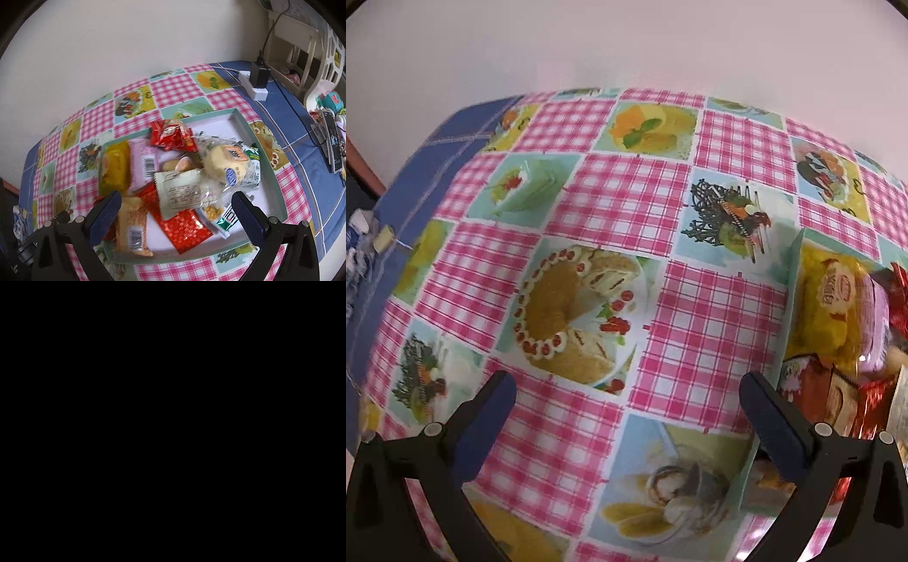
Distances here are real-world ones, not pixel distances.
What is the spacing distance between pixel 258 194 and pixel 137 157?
210mm

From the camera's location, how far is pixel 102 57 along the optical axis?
0.917 feet

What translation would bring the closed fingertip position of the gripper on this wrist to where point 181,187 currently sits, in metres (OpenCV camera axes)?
(0.006, 0.006, 0.032)

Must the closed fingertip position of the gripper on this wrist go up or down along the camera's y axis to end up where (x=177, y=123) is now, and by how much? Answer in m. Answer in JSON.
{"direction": "up", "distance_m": 0.080}

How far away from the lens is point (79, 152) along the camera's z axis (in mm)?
291

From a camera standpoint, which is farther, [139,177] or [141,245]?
[139,177]

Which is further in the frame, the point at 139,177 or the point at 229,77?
the point at 229,77

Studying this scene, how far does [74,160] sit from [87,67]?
11.21 inches

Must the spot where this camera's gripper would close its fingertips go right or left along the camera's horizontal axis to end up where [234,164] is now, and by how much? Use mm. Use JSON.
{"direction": "right", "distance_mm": 69}

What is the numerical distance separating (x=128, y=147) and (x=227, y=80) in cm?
33.4

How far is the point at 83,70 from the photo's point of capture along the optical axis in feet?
0.941

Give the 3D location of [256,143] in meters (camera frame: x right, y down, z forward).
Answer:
(0.142, -0.016, 0.203)

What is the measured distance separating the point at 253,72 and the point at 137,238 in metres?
0.413

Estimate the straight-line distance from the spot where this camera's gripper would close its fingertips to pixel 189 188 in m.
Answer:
0.038

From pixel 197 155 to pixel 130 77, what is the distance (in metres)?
0.348

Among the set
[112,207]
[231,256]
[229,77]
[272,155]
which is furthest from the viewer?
[229,77]

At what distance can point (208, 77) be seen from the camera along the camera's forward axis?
35.0 cm

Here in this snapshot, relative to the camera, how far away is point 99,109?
0.352 meters

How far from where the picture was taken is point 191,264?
0.489 ft

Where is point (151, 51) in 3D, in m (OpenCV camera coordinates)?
(-0.071, -0.309, 0.320)

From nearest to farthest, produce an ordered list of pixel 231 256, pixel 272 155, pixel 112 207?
pixel 112 207, pixel 231 256, pixel 272 155

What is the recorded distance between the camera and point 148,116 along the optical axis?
303mm

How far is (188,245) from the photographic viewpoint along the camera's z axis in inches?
6.33

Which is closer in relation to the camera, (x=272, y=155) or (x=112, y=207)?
(x=112, y=207)

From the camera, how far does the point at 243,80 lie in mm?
308

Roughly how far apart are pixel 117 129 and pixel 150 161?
157mm

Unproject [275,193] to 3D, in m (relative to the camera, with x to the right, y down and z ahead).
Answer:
(0.161, 0.065, 0.160)
